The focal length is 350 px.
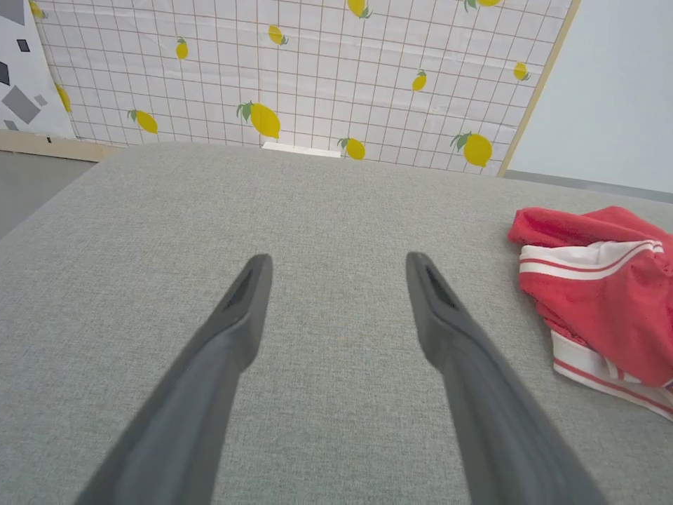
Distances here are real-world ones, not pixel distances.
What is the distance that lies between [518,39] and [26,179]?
1340 mm

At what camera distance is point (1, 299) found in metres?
0.231

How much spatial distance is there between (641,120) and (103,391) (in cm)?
146.3

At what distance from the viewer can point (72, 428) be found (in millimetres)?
176

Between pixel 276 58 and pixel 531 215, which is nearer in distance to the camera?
pixel 531 215

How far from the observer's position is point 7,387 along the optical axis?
18.7cm

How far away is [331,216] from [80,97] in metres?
0.956

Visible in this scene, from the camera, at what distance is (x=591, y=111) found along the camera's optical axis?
1.027m

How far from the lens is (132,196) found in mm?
332

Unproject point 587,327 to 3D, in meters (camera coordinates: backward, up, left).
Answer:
(-0.221, -0.048, -0.162)

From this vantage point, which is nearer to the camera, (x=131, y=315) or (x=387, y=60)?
(x=131, y=315)

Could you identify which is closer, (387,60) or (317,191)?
(317,191)

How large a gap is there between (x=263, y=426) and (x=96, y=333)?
0.127m

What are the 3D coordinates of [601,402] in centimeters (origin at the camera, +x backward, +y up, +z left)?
(-22.0, -9.6, -17.0)

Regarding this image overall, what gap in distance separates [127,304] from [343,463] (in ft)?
0.577

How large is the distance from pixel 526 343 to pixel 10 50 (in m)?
1.254

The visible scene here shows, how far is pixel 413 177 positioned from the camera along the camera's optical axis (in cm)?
42.5

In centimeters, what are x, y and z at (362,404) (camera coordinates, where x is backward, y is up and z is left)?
(-20.2, -8.8, -1.5)

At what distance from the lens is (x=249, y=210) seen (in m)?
0.325

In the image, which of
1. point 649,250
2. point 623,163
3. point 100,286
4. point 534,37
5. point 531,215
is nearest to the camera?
point 649,250

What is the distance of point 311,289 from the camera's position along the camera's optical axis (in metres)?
0.258

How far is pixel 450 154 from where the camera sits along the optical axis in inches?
37.13

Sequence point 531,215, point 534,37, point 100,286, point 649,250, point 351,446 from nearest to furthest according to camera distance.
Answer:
point 351,446, point 649,250, point 100,286, point 531,215, point 534,37
